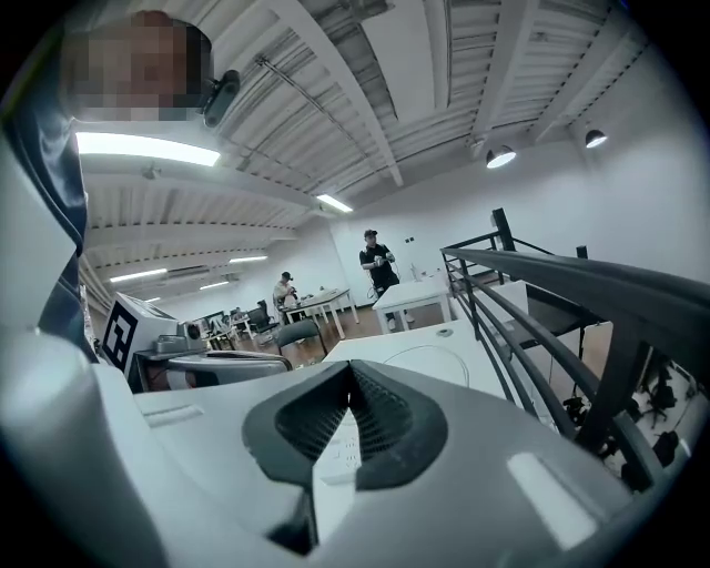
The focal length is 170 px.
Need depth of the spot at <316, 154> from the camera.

7.1 ft

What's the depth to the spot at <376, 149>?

7.9 ft

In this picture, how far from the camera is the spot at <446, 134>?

7.3 ft

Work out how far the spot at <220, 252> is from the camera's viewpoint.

13.5 ft

